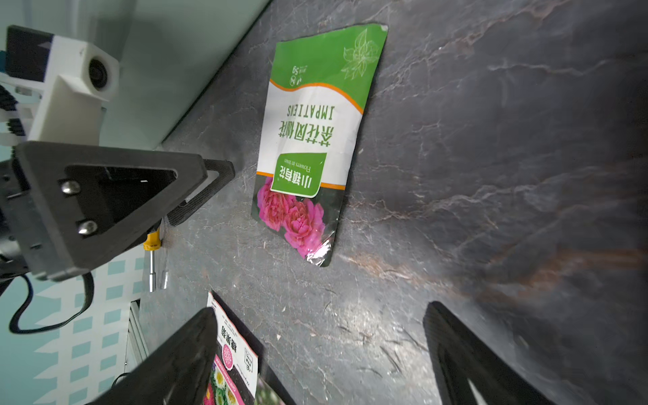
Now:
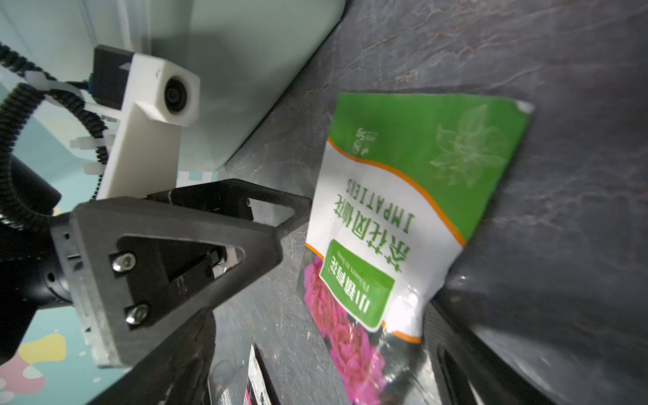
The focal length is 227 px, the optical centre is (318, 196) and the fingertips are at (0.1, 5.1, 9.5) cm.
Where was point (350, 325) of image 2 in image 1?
[298, 203]
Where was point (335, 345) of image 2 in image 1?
[288, 226]
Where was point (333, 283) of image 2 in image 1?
[283, 184]
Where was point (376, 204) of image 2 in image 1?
[310, 112]
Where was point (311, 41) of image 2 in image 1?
[253, 8]
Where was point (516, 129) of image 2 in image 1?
[381, 39]
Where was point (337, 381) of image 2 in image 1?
[290, 260]
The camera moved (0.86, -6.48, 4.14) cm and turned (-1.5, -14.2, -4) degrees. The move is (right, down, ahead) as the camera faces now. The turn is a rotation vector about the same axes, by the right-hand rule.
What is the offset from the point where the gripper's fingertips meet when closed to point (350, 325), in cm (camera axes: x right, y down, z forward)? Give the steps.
Same point in image 1: (298, 203)
Lens distortion: small
Corrected for the turn = (298, 203) rotated by (1.5, 14.2, 4) degrees = (354, 198)
Disparity in y = 198 - 325 = -127 px
Pixels from centre = 198 - 196 = 2 px
Depth = (focal length * move down - pixels from centre * move ahead) / disparity = (227 * (-6.48) - 2 * 4.14) / (-127) = (-1470.96 - 8.28) / (-127) = -1479.24 / (-127) = 11.6 cm
Right of the camera ≈ 1.6 cm
Down from the camera ≈ 6.1 cm
Offset = (right, down, depth) - fingertips = (1.6, 6.1, 11.6) - (0.1, 5.1, 9.5) = (1.5, 1.0, 2.1) cm
Between the fingers? no
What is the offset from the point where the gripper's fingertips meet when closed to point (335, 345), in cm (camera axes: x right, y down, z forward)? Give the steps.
Same point in image 1: (288, 226)
Lens distortion: small
Corrected for the turn = (288, 226) rotated by (1.5, 14.2, 4) degrees = (343, 220)
Disparity in y = 220 - 345 = -125 px
Pixels from centre = 220 - 196 = 24 px
Depth = (focal length * move down - pixels from centre * move ahead) / disparity = (227 * (-6.48) - 24 * 4.14) / (-125) = (-1470.96 - 99.36) / (-125) = -1570.32 / (-125) = 12.6 cm
Right of the camera ≈ 1.0 cm
Down from the camera ≈ 7.7 cm
Offset = (right, down, depth) - fingertips = (1.0, 7.7, 12.6) - (0.1, 5.1, 9.5) = (0.9, 2.6, 3.1) cm
Between the fingers? no
